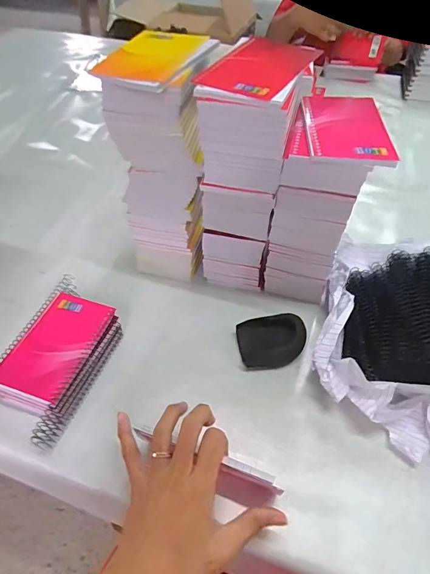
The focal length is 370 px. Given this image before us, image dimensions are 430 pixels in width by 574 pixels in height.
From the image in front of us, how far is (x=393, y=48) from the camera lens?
925 mm

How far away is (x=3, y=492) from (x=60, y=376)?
0.862 meters

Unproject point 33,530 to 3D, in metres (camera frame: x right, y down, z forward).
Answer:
(-0.493, 0.660, 1.015)

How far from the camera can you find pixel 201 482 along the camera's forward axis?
30.3 cm

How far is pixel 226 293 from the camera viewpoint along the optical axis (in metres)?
0.545

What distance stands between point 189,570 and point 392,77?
43.81 inches

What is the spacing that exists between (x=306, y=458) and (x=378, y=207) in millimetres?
468

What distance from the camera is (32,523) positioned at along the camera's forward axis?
101.9cm

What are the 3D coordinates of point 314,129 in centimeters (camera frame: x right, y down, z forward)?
(10.0, -15.8, 37.8)

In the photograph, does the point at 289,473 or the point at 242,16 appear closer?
the point at 289,473

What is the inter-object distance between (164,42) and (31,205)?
399 millimetres

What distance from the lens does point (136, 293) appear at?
0.537 m

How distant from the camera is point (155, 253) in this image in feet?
1.765

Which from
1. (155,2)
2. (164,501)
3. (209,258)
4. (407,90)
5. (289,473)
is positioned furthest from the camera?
(155,2)

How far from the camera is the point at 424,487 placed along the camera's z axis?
375 mm

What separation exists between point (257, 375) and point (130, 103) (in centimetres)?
32.8

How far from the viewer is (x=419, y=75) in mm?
874

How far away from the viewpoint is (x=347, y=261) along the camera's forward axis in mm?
540

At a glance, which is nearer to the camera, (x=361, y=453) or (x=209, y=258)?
(x=361, y=453)

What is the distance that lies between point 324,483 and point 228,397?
13.0 centimetres

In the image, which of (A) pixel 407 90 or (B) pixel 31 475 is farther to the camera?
(A) pixel 407 90

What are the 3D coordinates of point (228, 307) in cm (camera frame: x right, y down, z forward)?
(1.8, 2.9, 52.3)

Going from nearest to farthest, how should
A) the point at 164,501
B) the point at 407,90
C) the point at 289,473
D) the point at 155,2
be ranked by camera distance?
1. the point at 164,501
2. the point at 289,473
3. the point at 407,90
4. the point at 155,2
